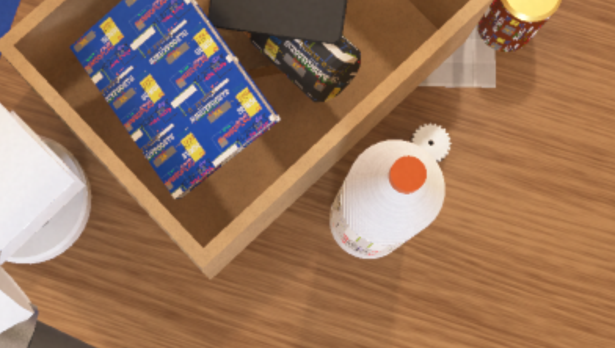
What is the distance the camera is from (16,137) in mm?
621

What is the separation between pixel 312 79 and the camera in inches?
41.73

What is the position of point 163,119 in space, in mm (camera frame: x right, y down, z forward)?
(-144, -54, 1037)

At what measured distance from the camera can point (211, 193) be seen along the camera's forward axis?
3.801ft

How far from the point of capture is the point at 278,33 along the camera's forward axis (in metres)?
1.060

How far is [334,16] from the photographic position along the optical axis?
1.048 meters

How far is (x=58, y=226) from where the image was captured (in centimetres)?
111.3

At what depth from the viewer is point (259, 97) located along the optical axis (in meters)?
1.008

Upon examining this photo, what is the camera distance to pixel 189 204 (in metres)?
1.155

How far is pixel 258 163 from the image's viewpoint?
116.7 cm
